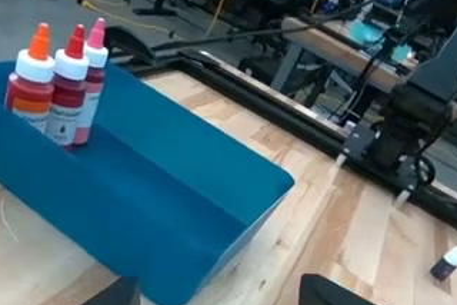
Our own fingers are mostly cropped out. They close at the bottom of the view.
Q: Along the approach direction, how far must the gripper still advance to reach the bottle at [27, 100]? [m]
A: 0.266 metres
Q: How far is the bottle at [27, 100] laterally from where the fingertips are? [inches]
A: Left: 5.1 inches
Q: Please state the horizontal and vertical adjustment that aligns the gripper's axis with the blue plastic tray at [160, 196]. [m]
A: Left: 0.032 metres; down: 0.079 metres
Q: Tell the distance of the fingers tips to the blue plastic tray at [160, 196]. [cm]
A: 34.4 centimetres
